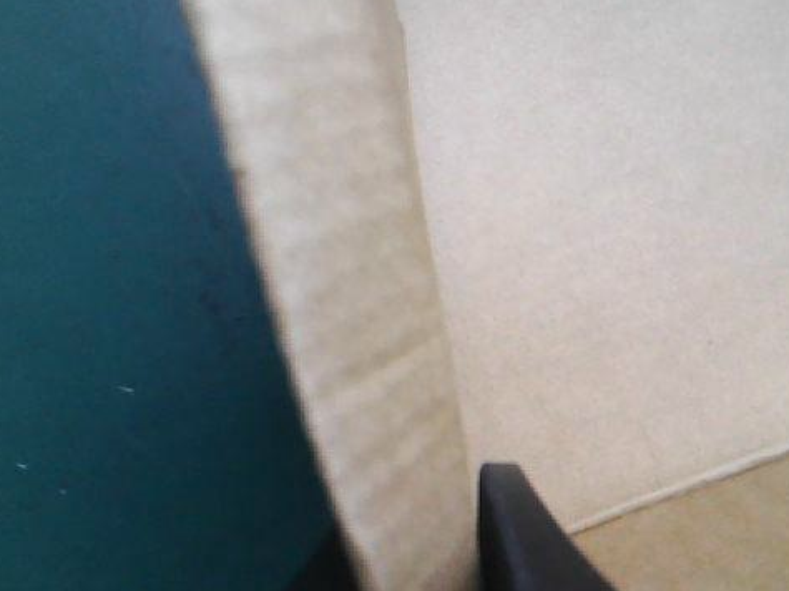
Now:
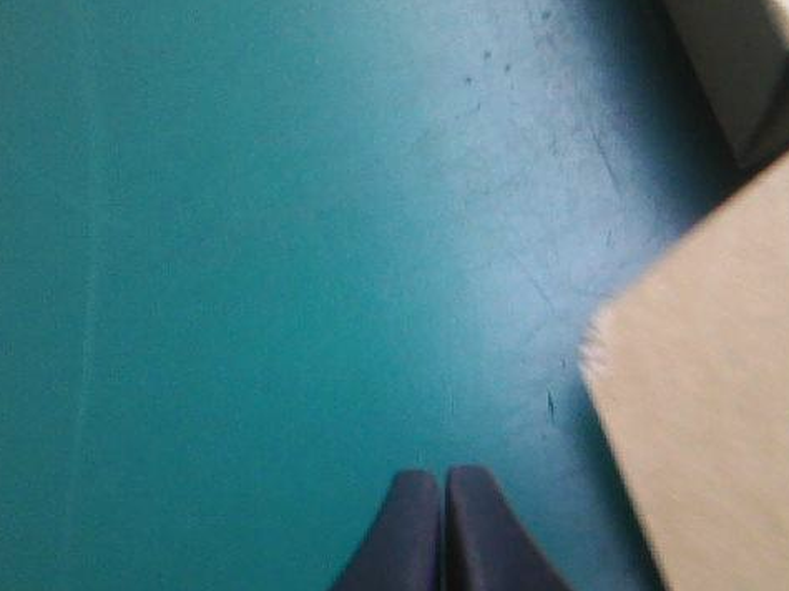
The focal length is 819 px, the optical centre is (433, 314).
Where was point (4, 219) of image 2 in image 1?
out of view
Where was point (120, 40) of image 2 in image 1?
out of view
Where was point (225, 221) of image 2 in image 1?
out of view
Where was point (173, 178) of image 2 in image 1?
out of view
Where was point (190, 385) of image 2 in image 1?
out of view
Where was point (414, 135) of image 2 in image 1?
out of view
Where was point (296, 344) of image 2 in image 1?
out of view
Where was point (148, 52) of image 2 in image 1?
out of view
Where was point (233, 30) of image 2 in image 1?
out of view
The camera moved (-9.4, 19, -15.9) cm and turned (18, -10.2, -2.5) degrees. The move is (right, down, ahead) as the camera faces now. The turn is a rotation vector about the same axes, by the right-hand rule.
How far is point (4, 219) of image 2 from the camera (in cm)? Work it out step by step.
Match in image 1: out of view, so can't triangulate
Estimated depth ≈ 34.1 cm
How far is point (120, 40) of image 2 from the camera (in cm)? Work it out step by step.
Match in image 1: out of view, so can't triangulate
Estimated depth ≈ 35.2 cm
